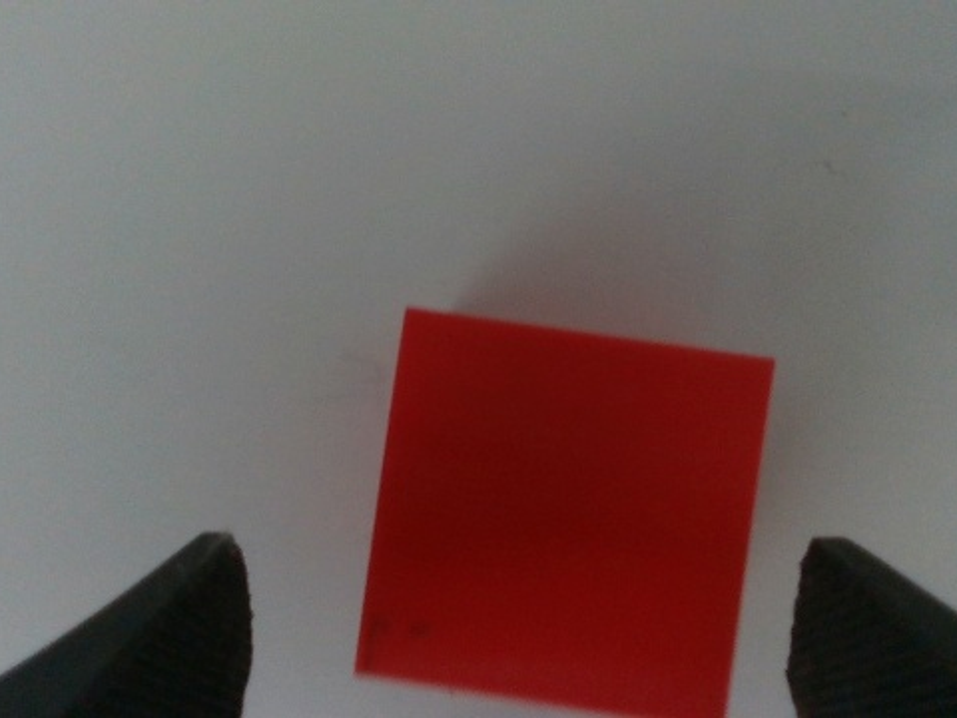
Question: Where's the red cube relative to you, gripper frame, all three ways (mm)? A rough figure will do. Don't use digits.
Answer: eight millimetres right / four millimetres up / twenty-four millimetres forward

